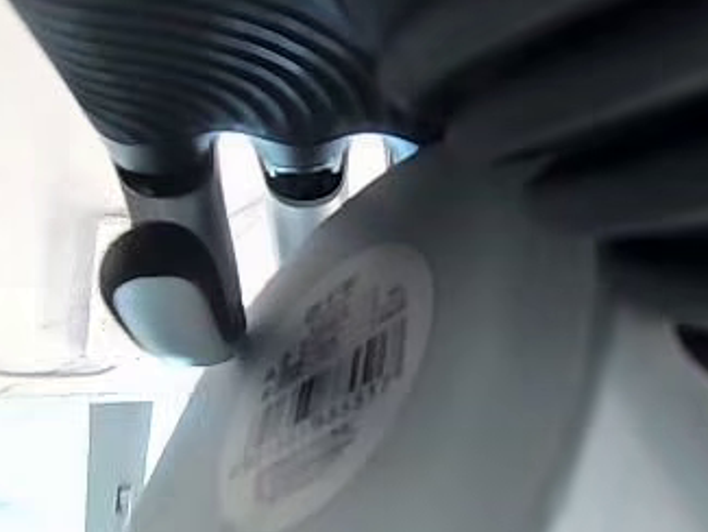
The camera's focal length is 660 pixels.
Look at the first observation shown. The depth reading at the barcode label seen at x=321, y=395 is 3.6 inches.
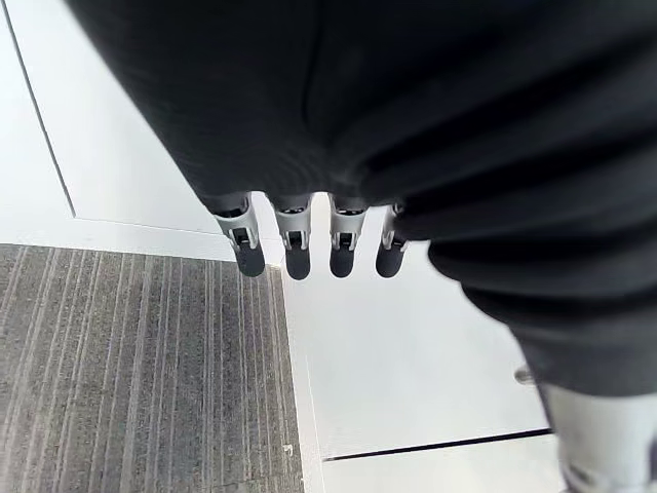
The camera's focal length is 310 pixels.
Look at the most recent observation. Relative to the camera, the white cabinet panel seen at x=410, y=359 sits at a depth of 12.2 inches.
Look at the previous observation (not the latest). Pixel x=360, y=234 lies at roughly 4.0 inches from the camera.
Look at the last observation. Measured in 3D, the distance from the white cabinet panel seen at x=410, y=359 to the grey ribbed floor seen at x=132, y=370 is 18.5 inches.
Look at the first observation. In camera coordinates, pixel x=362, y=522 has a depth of 2.8 inches.
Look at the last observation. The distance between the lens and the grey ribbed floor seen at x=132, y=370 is 20.4 inches.
